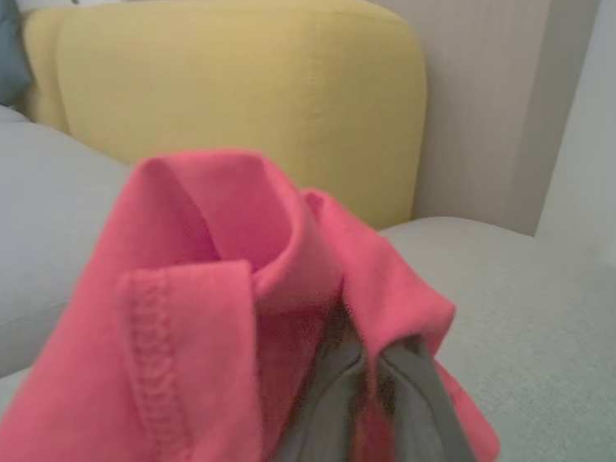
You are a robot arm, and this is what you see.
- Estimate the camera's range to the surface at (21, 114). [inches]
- 61 in
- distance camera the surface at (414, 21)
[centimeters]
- 75 cm
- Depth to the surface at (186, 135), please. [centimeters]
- 80 cm
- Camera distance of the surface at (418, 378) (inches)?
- 3 in
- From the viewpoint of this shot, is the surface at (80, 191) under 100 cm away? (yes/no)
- yes
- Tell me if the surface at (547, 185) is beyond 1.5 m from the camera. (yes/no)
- no
